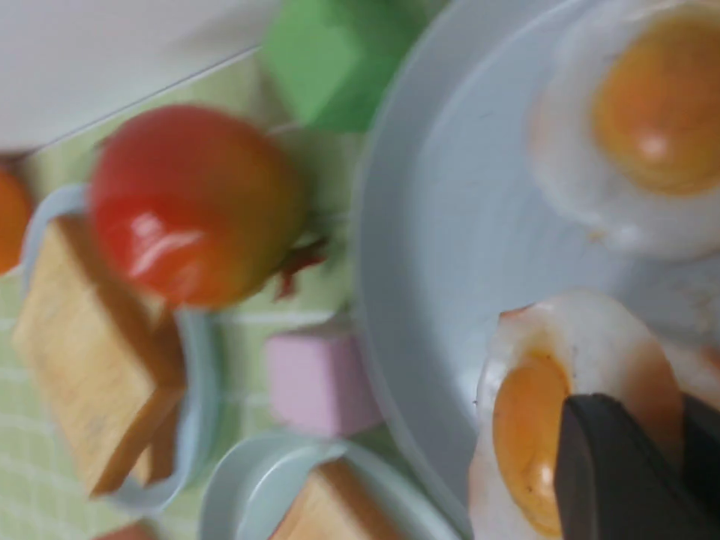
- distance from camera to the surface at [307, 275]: 0.280 m
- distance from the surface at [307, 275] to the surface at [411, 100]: 0.097 m
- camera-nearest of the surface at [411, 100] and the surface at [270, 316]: the surface at [411, 100]
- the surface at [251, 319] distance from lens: 0.311 m
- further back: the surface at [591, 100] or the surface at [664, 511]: the surface at [591, 100]
